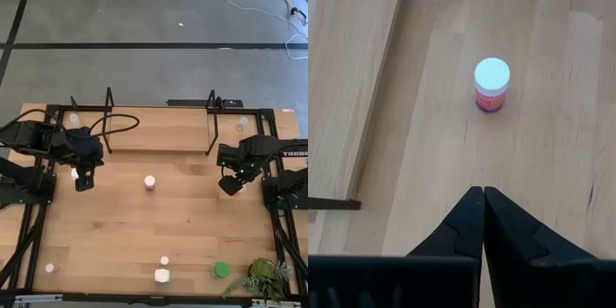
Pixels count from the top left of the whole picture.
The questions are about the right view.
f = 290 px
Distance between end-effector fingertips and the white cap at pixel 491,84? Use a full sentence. The white cap at pixel 491,84 sits 22.6 cm from the gripper's fingertips.
